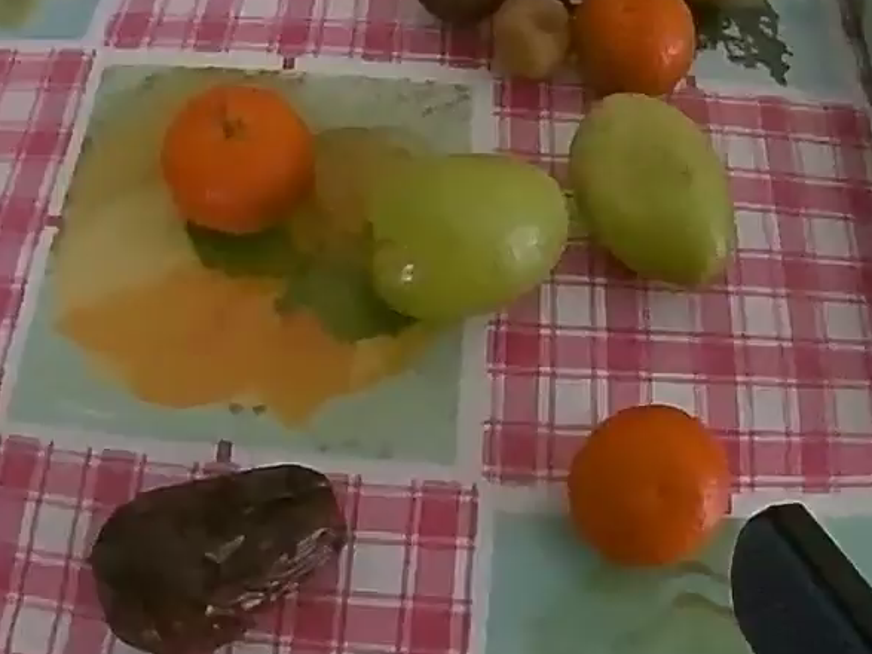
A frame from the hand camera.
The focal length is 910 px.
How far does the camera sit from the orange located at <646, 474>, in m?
0.178m
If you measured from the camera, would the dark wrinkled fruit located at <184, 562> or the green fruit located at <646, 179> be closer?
the dark wrinkled fruit
